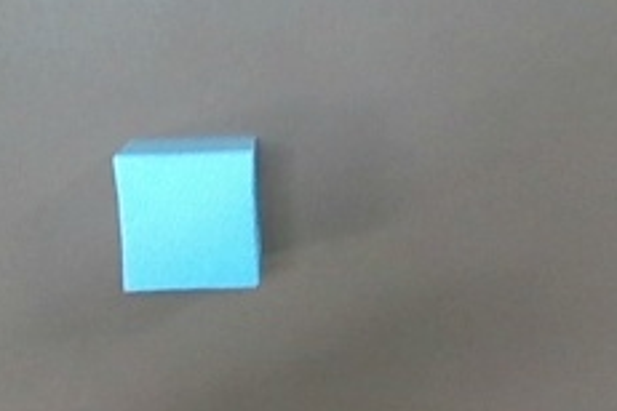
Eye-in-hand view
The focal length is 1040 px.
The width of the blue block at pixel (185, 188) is 5.9 centimetres.
